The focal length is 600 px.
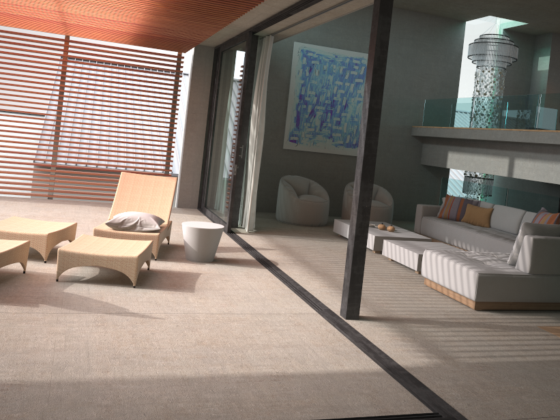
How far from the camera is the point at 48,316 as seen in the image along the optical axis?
14.9ft

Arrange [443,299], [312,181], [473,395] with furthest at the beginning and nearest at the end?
[312,181] > [443,299] > [473,395]

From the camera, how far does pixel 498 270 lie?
5925mm

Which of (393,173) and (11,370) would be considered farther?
(393,173)

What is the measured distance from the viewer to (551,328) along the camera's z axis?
18.1 feet

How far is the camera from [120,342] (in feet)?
13.7

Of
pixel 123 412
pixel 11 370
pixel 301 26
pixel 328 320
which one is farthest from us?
pixel 301 26

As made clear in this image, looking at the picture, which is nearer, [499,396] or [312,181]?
[499,396]

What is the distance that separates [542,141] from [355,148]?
13.2 ft

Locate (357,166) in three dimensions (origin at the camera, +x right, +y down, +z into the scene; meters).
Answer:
(0.65, -0.37, 5.08)

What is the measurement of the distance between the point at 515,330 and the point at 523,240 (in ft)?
3.55

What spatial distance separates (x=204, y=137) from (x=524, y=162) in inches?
217

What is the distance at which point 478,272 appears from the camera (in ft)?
19.0

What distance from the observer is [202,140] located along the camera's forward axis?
432 inches

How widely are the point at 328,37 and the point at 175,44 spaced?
323 cm

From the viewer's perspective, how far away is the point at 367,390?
12.4 ft

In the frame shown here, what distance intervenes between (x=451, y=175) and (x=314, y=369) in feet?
31.5

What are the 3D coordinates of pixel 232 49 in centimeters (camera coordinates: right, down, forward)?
(-77, -257, 947)

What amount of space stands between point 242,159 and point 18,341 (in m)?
5.50

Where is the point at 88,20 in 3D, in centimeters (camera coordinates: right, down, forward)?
(-262, -259, 810)

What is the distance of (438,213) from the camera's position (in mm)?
10063

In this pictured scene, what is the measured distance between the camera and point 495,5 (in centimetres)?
1067
